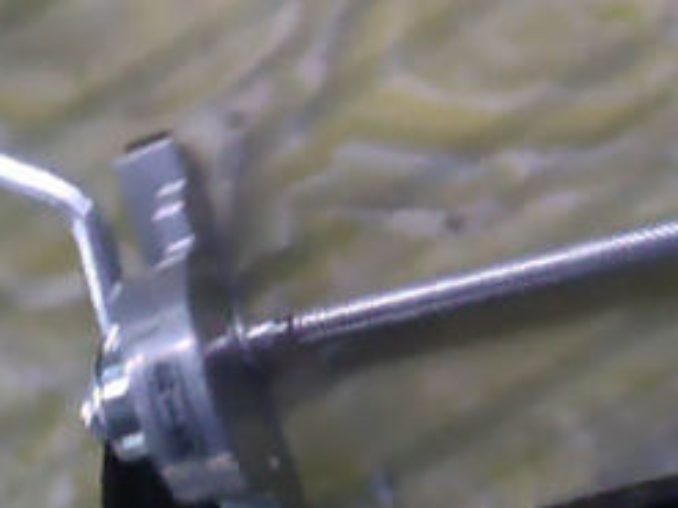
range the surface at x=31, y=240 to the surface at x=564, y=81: 0.19 m
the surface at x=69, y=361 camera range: 0.43 m
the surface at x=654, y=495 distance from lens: 0.41 m
